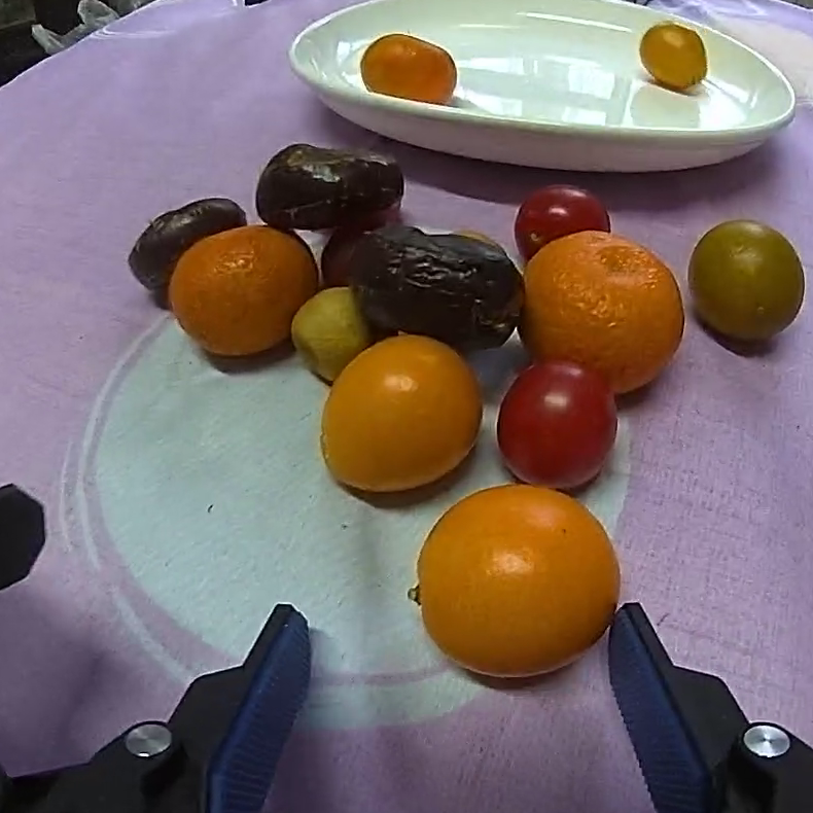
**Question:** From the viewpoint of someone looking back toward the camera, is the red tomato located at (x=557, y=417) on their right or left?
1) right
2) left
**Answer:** 2) left

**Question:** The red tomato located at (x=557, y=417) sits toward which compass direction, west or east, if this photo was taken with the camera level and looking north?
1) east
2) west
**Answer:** 1) east

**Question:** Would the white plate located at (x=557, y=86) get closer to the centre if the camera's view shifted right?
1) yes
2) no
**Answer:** 1) yes

